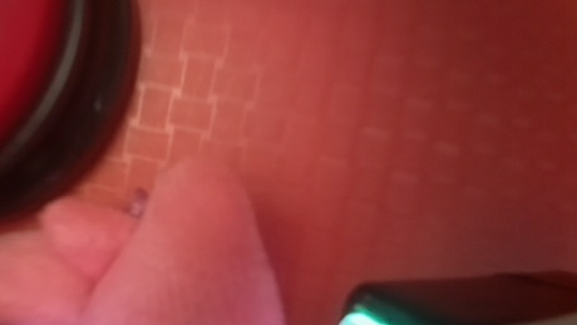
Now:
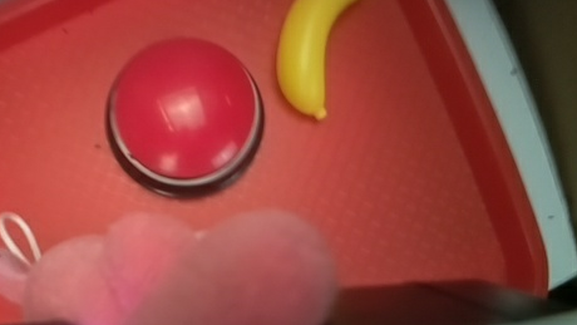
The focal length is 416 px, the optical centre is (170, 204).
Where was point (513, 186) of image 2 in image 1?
out of view
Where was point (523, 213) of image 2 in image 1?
out of view
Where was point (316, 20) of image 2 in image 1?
out of view
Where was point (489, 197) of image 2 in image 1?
out of view
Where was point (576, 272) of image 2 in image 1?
out of view
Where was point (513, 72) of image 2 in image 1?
out of view
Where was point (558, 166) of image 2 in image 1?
out of view
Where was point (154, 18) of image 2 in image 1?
out of view
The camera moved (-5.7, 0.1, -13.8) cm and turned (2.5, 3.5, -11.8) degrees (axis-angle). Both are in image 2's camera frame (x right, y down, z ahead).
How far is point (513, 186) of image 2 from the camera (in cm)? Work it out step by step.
In image 1: out of view, so can't triangulate
Depth: about 22.1 cm
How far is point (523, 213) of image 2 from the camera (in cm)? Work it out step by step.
In image 1: out of view, so can't triangulate
Depth: about 22.1 cm
